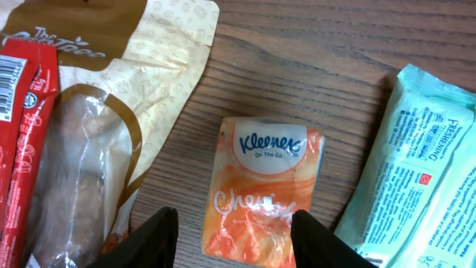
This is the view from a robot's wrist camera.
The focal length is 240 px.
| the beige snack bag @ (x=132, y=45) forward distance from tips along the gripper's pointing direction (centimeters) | 6.7 |
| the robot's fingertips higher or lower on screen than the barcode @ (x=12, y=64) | lower |
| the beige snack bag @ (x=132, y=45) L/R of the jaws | left |
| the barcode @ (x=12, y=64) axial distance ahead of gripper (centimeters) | 5.1 |
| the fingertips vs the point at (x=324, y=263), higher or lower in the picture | higher |
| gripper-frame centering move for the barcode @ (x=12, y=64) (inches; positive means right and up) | -4.4, 2.1 |
